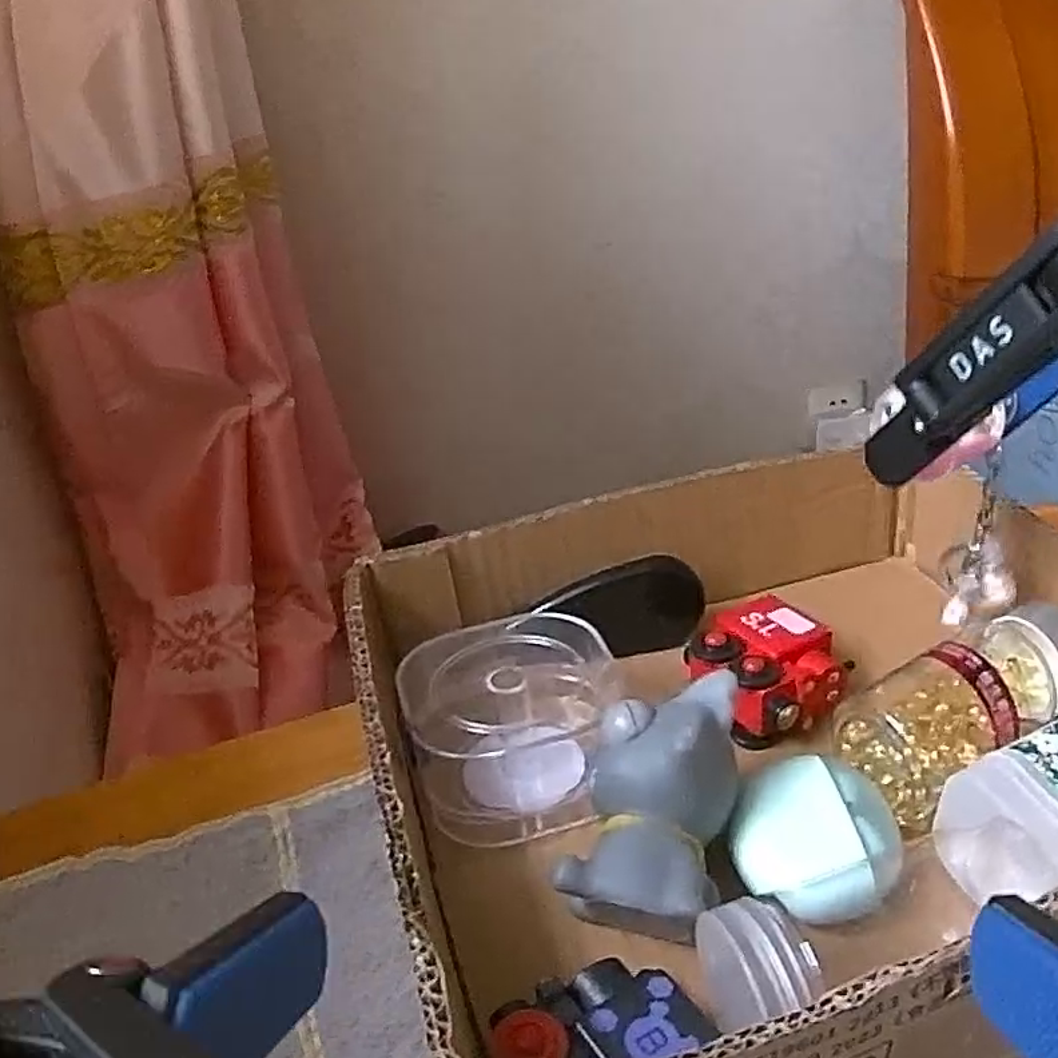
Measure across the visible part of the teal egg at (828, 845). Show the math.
True size ≈ 5.3 cm
Endpoints: (740, 798), (897, 882)
Size in the image = sqrt((897 - 740)^2 + (882 - 798)^2) = 178 px
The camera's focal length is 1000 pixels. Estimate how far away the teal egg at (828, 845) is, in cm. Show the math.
Depth = focal length * true size / size in the image = 1000 * 5.3 / 178 = 29.8 cm
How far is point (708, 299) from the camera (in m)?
1.104
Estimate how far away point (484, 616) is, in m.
0.394
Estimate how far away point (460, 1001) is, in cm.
24.0
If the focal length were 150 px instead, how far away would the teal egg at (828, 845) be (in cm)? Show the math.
Depth = focal length * true size / size in the image = 150 * 5.3 / 178 = 4.5 cm
